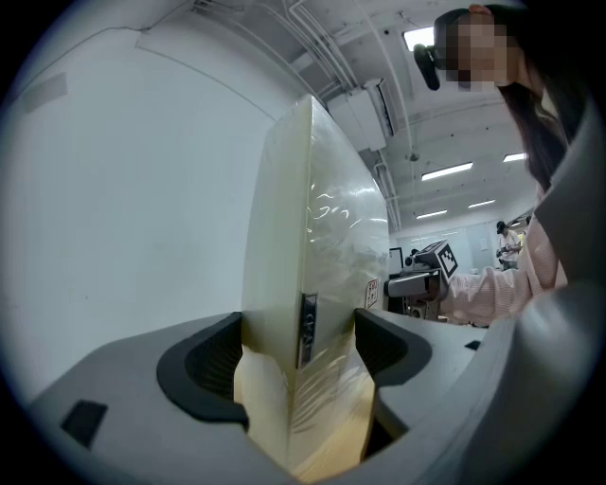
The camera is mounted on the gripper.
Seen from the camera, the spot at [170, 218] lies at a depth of thirty-five centimetres.
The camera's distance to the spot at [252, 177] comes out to sixty-four centimetres.
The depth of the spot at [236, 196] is fifty-six centimetres.
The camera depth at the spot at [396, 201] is three hundred fifty-eight centimetres.
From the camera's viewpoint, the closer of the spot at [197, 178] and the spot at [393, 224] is the spot at [197, 178].
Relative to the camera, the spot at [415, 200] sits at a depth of four hundred sixty-four centimetres.
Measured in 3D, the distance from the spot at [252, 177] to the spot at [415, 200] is six hundred twenty-six centimetres.
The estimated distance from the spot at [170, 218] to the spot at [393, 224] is six hundred eighty-five centimetres.
